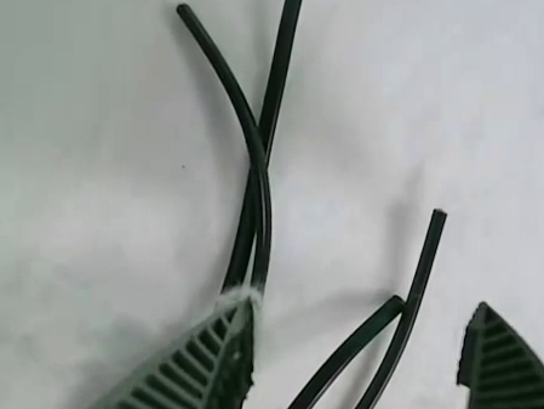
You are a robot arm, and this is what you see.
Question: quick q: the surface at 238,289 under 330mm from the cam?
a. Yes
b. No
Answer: a

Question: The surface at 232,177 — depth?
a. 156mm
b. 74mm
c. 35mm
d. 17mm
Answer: a

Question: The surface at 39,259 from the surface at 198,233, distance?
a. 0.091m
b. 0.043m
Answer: b

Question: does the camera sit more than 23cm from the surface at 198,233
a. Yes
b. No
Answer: b

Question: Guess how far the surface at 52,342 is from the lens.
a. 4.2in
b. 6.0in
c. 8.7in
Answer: b

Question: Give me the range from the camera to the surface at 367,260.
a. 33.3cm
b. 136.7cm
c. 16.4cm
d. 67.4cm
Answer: c

